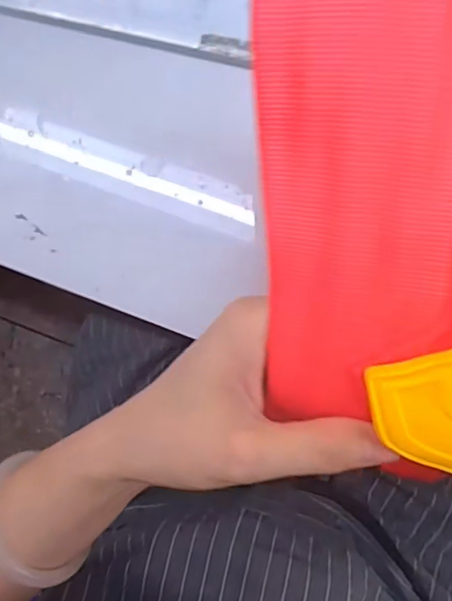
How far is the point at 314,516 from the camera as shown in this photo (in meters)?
0.398

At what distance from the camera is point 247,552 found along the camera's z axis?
1.161 feet

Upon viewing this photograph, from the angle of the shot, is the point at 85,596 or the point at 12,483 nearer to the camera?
the point at 12,483

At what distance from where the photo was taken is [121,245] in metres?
0.368

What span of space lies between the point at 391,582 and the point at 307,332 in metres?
0.281

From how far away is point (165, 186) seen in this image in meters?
0.364

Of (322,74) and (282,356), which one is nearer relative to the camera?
(322,74)

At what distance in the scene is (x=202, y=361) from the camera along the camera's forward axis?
212mm

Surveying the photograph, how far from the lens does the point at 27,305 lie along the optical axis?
116.3 centimetres

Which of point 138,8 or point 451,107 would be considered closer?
point 451,107

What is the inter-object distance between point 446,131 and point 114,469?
17.9 cm

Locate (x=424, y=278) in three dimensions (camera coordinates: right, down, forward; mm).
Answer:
(67, -8, 191)

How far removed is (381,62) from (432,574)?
365 millimetres

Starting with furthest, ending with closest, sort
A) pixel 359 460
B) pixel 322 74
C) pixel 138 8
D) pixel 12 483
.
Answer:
pixel 138 8 > pixel 12 483 > pixel 359 460 > pixel 322 74

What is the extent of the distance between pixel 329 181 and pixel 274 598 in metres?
0.271

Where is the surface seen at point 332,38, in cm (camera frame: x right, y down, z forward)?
(3.2, -8.0, 16.7)

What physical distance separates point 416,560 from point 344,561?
6.6 centimetres

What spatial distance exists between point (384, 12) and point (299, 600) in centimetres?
31.8

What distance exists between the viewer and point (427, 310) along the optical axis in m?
0.194

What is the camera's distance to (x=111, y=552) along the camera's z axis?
1.220 ft

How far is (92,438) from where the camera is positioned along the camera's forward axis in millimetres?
237

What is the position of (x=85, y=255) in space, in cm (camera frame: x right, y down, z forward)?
(-9.9, -3.1, 36.8)

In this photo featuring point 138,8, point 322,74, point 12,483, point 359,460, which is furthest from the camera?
point 138,8
